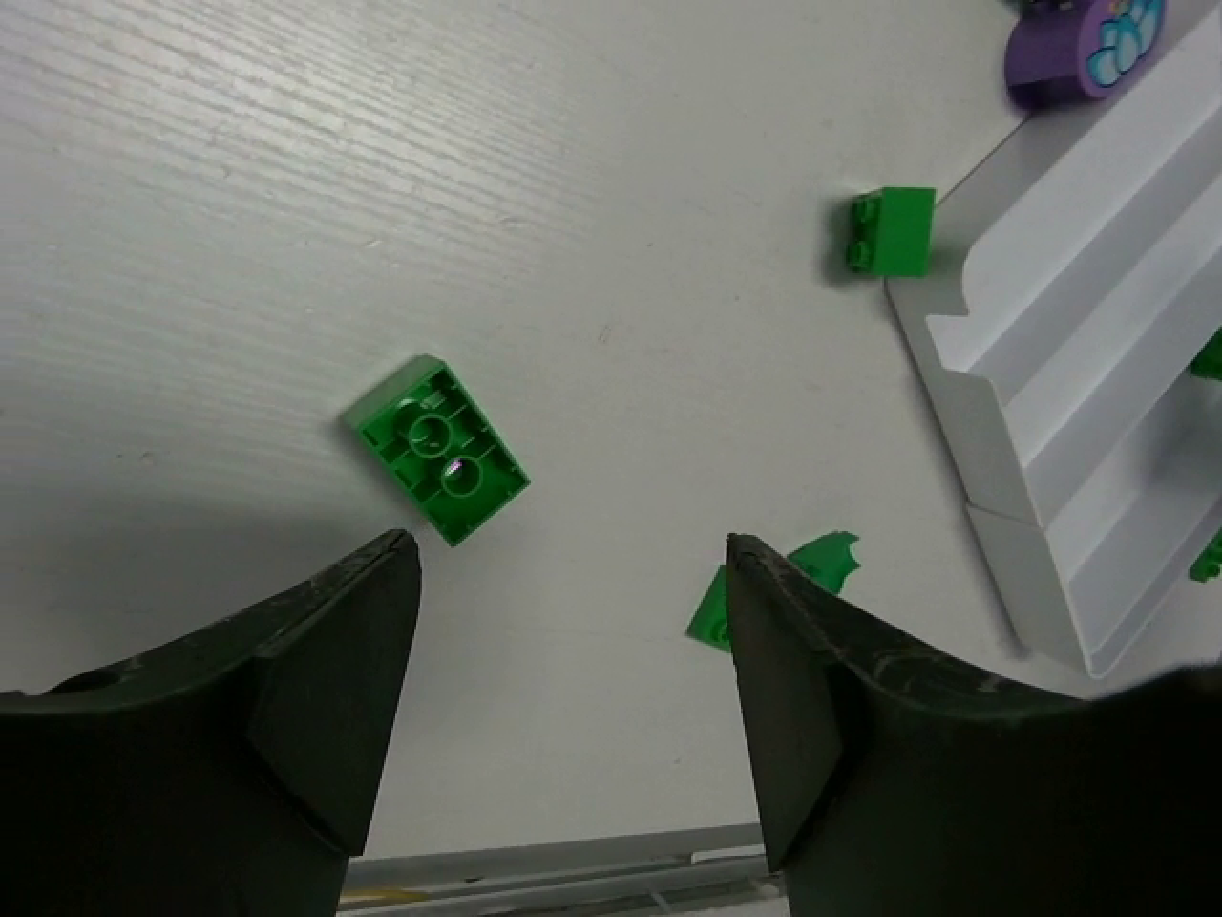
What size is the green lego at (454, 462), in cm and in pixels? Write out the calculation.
Physical size ≈ 5.0 cm
Edges: (386, 382), (495, 511)
Size in the image = √((495 − 386)² + (511 − 382)²) = 169 px
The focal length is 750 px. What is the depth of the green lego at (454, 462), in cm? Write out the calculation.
Depth = focal length × physical size ÷ size in the image = 750 × 5.0 ÷ 169 = 22.2 cm
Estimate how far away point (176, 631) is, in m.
0.215
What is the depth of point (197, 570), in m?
0.214
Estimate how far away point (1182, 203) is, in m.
0.366
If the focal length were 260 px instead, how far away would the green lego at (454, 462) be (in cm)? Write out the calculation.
Depth = focal length × physical size ÷ size in the image = 260 × 5.0 ÷ 169 = 7.7 cm
